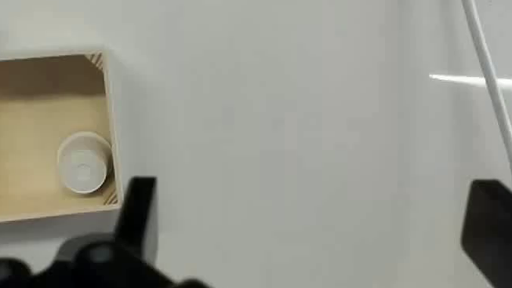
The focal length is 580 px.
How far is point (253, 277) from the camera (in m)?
0.57
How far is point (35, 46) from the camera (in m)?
0.50
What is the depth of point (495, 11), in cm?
56.0
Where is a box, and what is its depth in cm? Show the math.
Pixel: (20, 100)
Endpoints: (18, 55), (35, 217)
Apparent size = sqrt((35 - 18)^2 + (217 - 55)^2) = 163 px
True size: about 14.0 cm
Depth = focal length * true size / apparent size = 580 * 14.0 / 163 = 49.8 cm
